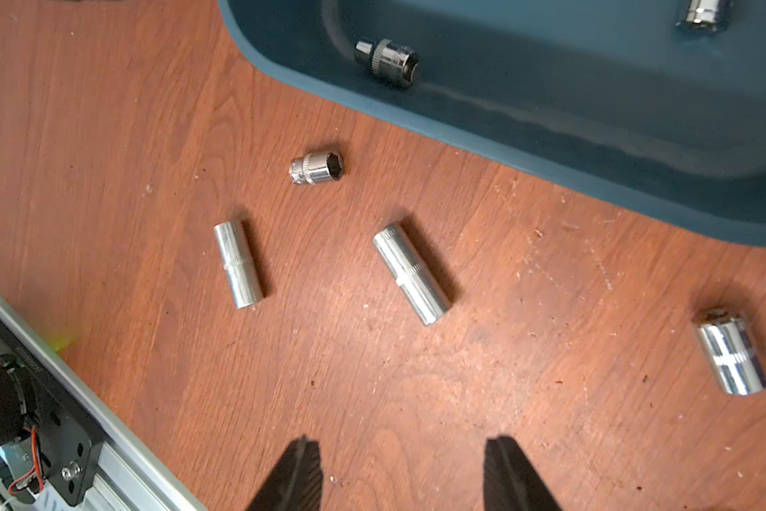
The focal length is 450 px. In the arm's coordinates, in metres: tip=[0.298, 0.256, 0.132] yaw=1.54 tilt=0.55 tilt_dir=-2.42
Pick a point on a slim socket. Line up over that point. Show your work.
Slim socket: at (233, 244)
Going straight down, the gripper lands at: (514, 314)
Error right in the image ~ -0.159 m
Error up in the image ~ 0.021 m
Image right, in the arm's axes = (cos(yaw), sin(yaw)) = (cos(1.54), sin(1.54)) = (0.031, 1.000)
Image up, in the arm's axes = (-sin(yaw), cos(yaw)) = (-1.000, 0.031)
Move = error right * image right + error up * image up = -0.159 * (0.031, 1.000) + 0.021 * (-1.000, 0.031) = (-0.026, -0.158) m
New position = tip + move = (0.298, 0.256) + (-0.026, -0.158) = (0.272, 0.098) m
Distance to move = sqrt((-0.026)**2 + (-0.158)**2) = 0.160 m
Already lined up (within 0.02 m)? 0.160 >= 0.02, so no
